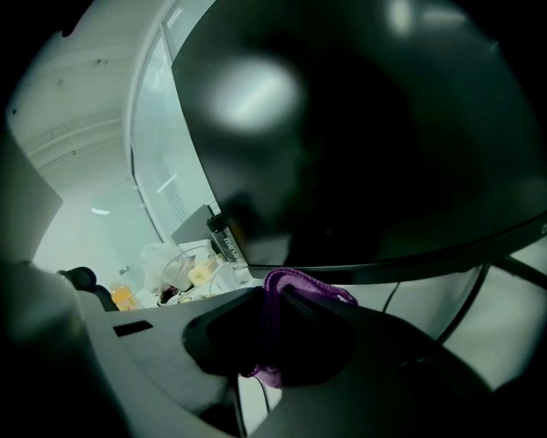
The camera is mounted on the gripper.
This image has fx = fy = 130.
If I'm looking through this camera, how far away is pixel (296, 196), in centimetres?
approximately 8.5 centimetres
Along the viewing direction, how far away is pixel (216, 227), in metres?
approximately 0.345 metres
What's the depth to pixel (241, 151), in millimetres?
approximately 93 millimetres
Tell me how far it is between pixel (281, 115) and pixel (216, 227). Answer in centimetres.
approximately 33.4 centimetres
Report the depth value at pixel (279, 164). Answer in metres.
approximately 0.082 metres
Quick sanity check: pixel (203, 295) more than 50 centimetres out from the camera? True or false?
false
